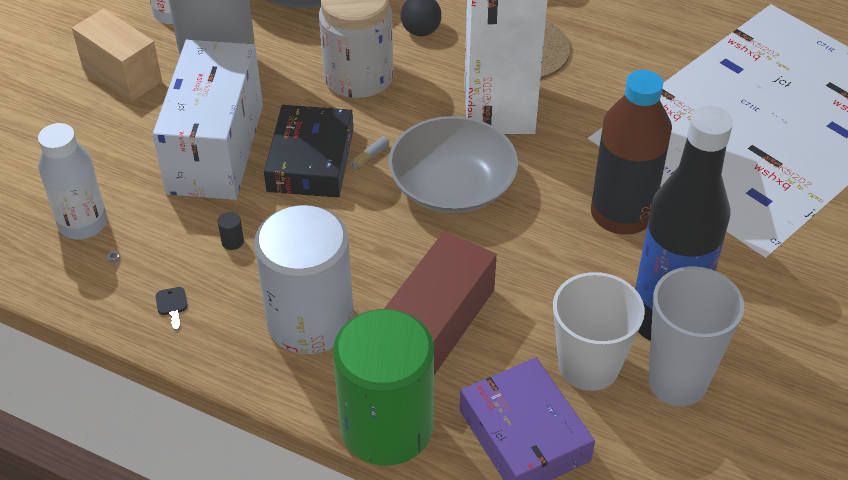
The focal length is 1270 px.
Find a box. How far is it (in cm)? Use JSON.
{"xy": [209, 119], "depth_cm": 112.7}
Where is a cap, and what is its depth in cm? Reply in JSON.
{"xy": [230, 230], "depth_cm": 111.0}
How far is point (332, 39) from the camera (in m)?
1.206
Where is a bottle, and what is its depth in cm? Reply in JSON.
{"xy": [688, 209], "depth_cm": 94.7}
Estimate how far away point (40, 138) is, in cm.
106.9
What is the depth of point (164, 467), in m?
2.008
